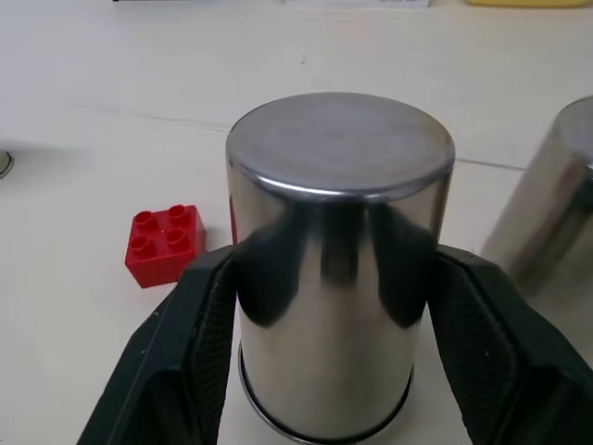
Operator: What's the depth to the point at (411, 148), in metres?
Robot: 0.078 metres.
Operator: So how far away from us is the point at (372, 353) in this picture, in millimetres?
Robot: Looks like 86 millimetres.
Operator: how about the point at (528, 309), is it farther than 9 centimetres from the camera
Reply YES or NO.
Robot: NO
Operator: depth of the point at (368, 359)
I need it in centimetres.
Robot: The depth is 8.7 centimetres.
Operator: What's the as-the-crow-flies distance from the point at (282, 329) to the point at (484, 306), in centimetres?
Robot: About 4.2 centimetres.
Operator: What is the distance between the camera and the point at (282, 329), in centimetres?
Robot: It's about 8.4 centimetres away.
